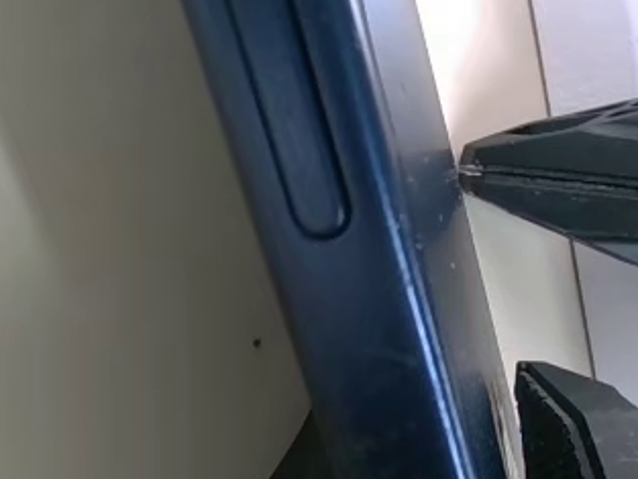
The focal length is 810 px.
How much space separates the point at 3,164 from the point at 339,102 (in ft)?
0.105

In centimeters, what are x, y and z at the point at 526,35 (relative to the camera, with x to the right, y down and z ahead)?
(4.3, -4.2, 16.8)

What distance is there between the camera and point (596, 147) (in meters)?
0.157

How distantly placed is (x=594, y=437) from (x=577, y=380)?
1.4cm

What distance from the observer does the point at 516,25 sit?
0.167 metres

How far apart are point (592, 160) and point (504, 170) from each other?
18 mm

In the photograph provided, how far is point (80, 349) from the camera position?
2.91 inches

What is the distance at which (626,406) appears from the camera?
7.7cm

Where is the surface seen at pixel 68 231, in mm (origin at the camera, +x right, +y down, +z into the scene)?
(-22, -1, 75)

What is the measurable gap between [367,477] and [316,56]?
0.030 m

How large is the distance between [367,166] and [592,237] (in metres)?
0.111

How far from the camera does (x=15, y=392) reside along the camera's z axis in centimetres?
7.0

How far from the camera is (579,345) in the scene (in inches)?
6.93

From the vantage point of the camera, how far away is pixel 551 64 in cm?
16.9

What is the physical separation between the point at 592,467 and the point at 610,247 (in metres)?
0.095

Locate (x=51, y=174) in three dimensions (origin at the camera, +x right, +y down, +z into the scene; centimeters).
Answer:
(-2.4, -0.6, 7.4)

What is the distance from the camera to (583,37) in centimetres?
16.8

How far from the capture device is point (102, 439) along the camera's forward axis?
7.4cm
